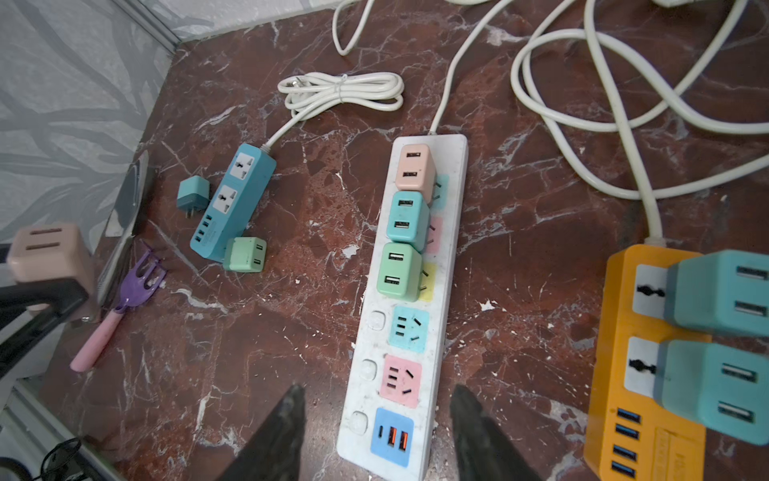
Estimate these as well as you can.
Find the distance between the orange power strip at column 642, row 443 and the camera. Reply in plain English. Answer: I'd estimate 17.6 cm.
Determine the physical width of the green cube at column 246, row 249. Reply in plain English. Answer: It measures about 5.1 cm.
For this image, determine the depth of the green cube at column 246, row 249. Reply in plain English. Answer: The green cube at column 246, row 249 sits about 34.9 cm away.
Could you check which is nearer to the camera, the long white plastic power strip at column 364, row 399 or the teal charger at column 693, row 368? Reply in plain English. Answer: Looks like the teal charger.
